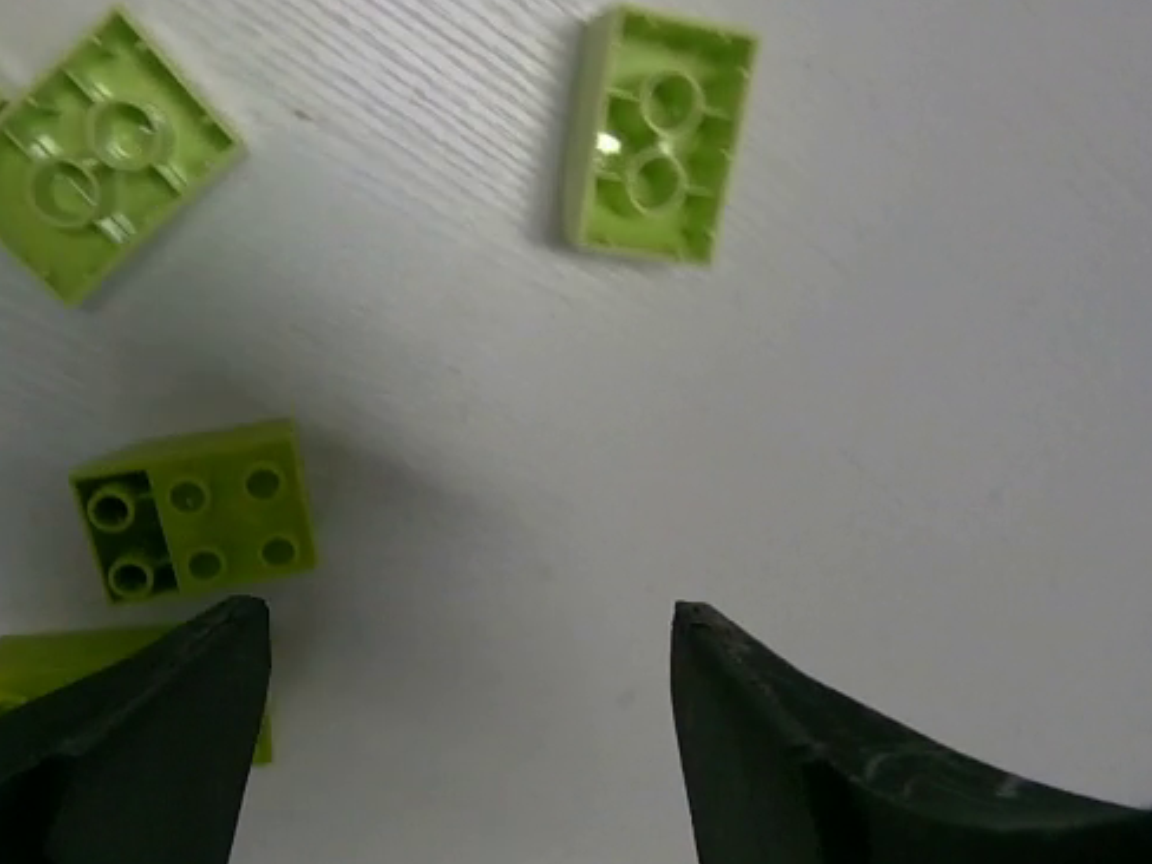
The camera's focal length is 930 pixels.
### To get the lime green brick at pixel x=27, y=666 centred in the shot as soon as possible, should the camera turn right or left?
left

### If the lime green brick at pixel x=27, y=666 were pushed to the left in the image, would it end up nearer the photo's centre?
no

